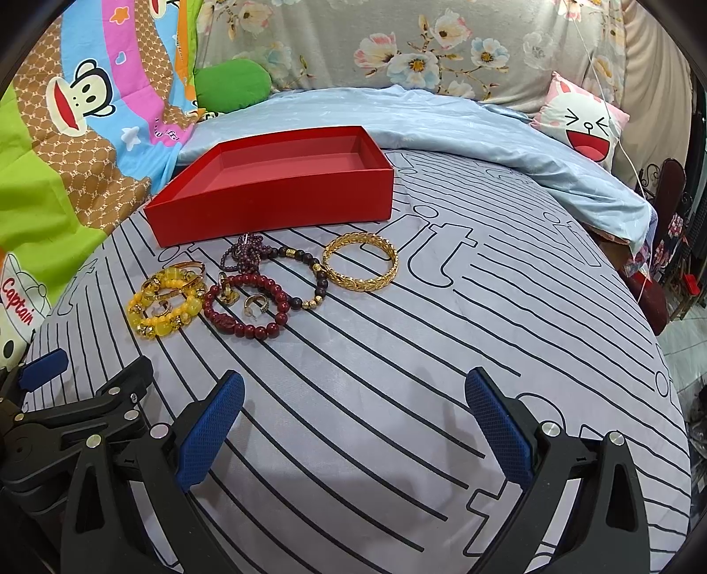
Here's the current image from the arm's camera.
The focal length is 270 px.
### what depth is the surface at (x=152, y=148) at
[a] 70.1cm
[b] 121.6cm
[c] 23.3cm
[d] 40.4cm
d

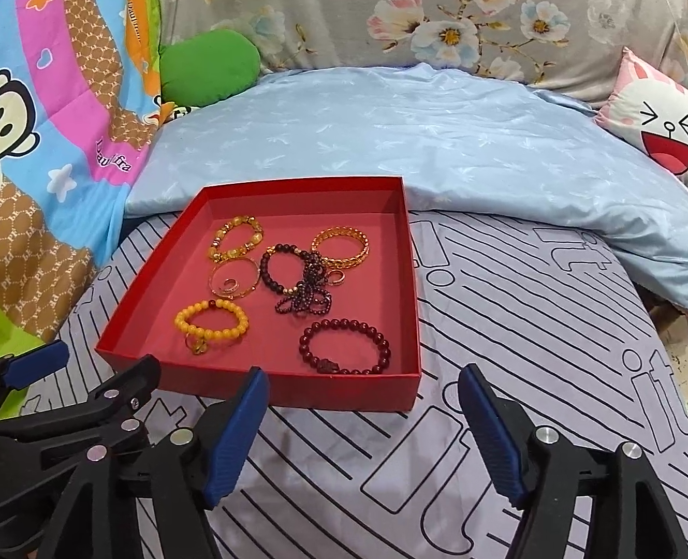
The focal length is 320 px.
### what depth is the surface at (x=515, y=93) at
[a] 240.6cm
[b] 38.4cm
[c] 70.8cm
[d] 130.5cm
c

